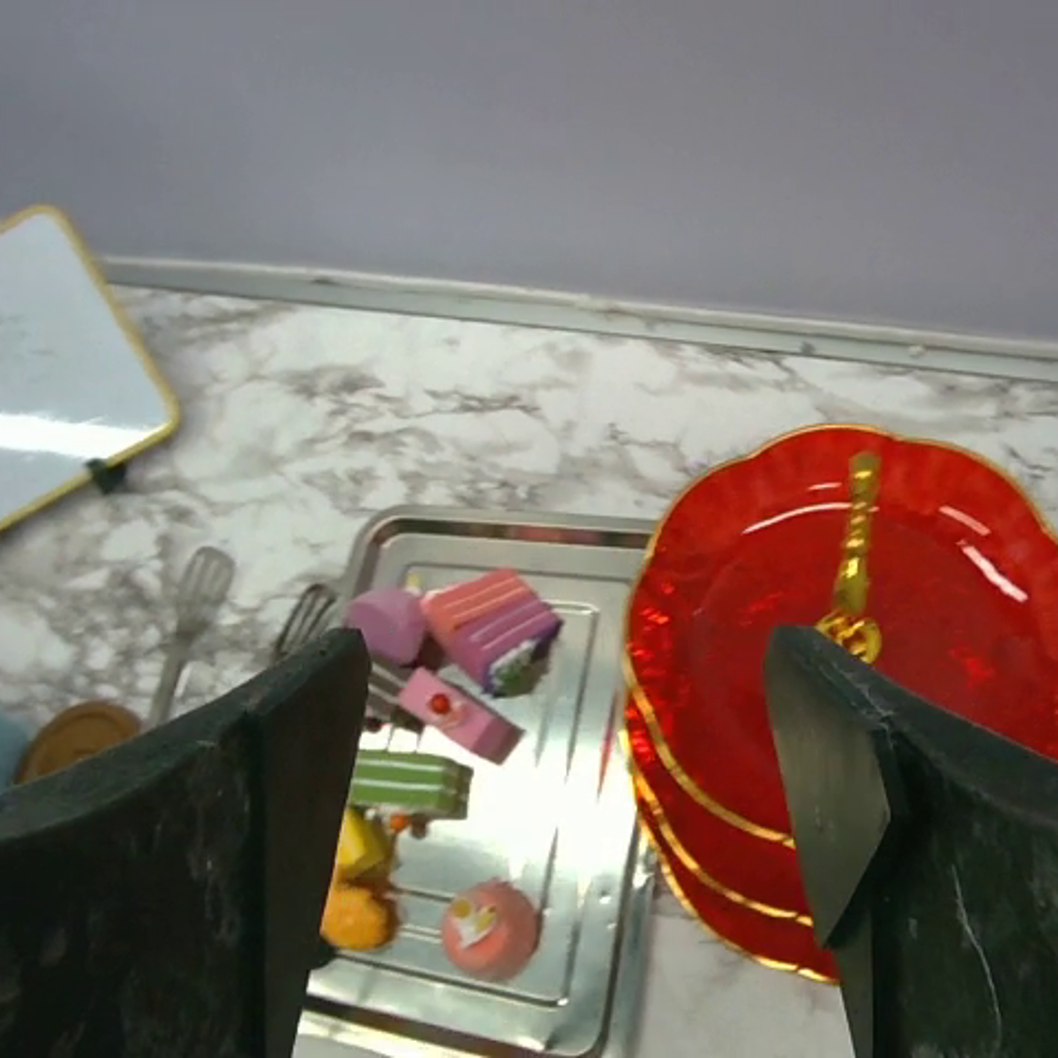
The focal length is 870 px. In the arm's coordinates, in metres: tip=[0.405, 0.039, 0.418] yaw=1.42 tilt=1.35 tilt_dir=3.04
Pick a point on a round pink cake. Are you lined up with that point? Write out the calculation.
Round pink cake: pixel (492, 920)
Spot straight below the gripper: (688, 791)
Gap right in the picture: about -0.145 m
Gap up in the picture: about -0.027 m
Picture right, in the arm's axes = (cos(yaw), sin(yaw)) = (cos(1.42), sin(1.42)) = (0.150, 0.989)
Picture up, in the arm's axes = (-sin(yaw), cos(yaw)) = (-0.989, 0.150)
Move = gap right * picture right + gap up * picture up = -0.145 * (0.150, 0.989) + (-0.027) * (-0.989, 0.150) = (0.005, -0.147) m
Target = tip + move = (0.405, 0.039) + (0.005, -0.147) = (0.410, -0.108) m
Distance to move = sqrt(0.005^2 + (-0.147)^2) = 0.147 m
Lined up (within 0.02 m)? 0.147 >= 0.02, so no
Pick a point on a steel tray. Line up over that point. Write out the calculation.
Steel tray: pixel (549, 827)
Spot straight below the gripper: (688, 791)
Gap right in the picture: about -0.120 m
Gap up in the picture: about 0.027 m, after correcting for the viewing angle (in raw pixels, the point is below the landing spot)
Picture right, in the arm's axes = (cos(yaw), sin(yaw)) = (cos(1.42), sin(1.42)) = (0.150, 0.989)
Picture up, in the arm's axes = (-sin(yaw), cos(yaw)) = (-0.989, 0.150)
Move = gap right * picture right + gap up * picture up = -0.120 * (0.150, 0.989) + 0.027 * (-0.989, 0.150) = (-0.045, -0.115) m
Target = tip + move = (0.405, 0.039) + (-0.045, -0.115) = (0.360, -0.076) m
Distance to move = sqrt((-0.045)^2 + (-0.115)^2) = 0.123 m
Lined up already (within 0.02 m)? 0.123 >= 0.02, so no
